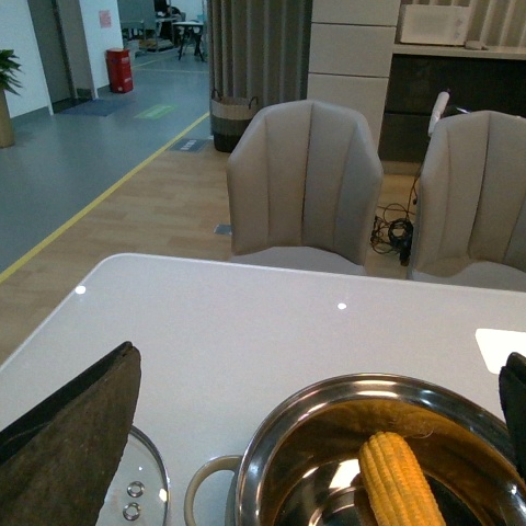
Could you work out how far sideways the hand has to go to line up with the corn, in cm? right 9.1
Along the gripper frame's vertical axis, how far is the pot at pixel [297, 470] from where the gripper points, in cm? down 26.8
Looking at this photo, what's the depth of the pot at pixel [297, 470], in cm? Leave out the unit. 37.6
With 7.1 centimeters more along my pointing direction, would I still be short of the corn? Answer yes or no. Yes.
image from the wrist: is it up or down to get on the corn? down
